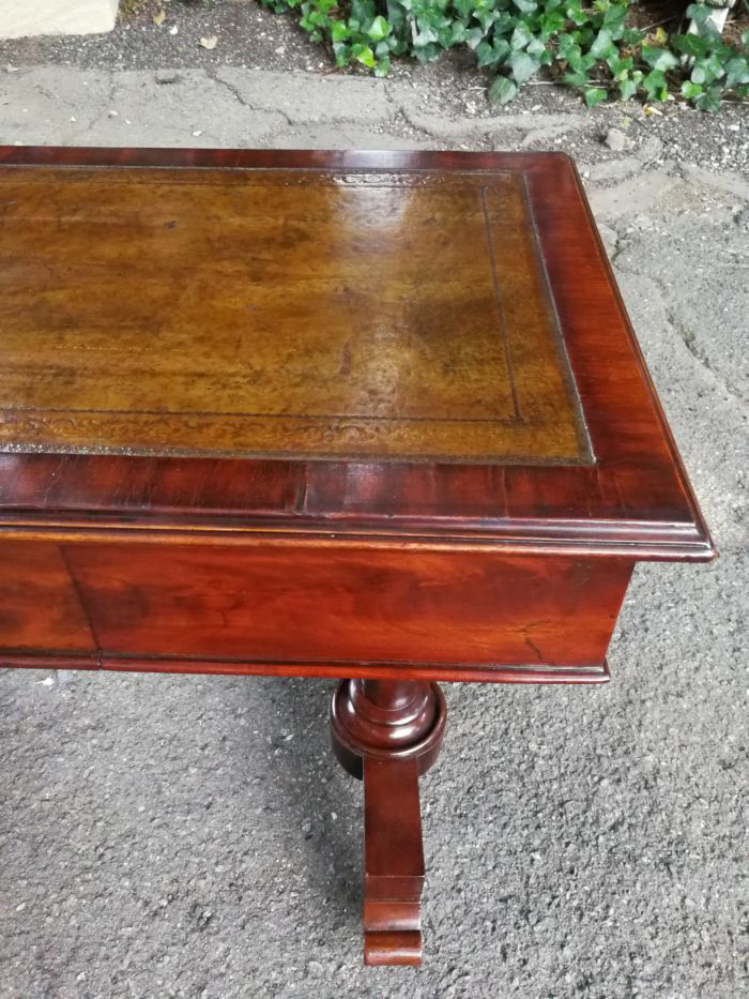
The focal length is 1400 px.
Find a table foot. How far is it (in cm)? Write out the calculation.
Pixel: (391, 802)
Endpoints: (386, 682), (395, 963)
Span in the image = √((395 - 386)² + (963 - 682)²) = 281 px
Real span ≈ 40.0 cm
Distance from the camera = focal length × real span / span in the image = 1400 × 40.0 / 281 = 199.3 cm
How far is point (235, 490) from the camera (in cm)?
156.0
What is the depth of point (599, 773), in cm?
213.5
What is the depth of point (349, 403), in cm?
166.1
